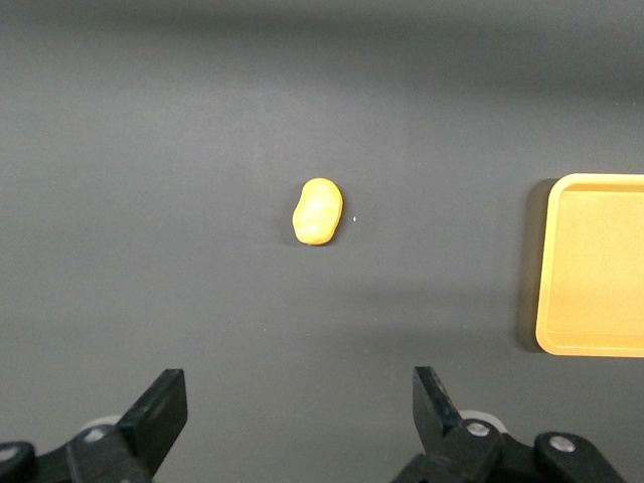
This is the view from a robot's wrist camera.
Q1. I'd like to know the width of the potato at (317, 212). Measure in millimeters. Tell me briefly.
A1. The potato at (317, 212) has a width of 63 mm.

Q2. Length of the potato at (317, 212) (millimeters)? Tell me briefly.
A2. From one end to the other, the potato at (317, 212) is roughly 94 mm.

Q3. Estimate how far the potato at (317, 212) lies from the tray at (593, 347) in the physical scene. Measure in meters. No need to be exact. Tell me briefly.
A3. The distance separating the tray at (593, 347) and the potato at (317, 212) is roughly 0.44 m.

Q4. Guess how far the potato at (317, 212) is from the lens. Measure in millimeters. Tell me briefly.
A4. Seen from the camera, the potato at (317, 212) lies at a depth of 530 mm.

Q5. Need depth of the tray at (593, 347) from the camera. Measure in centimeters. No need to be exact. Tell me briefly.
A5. The z-distance from the camera to the tray at (593, 347) is 56 cm.

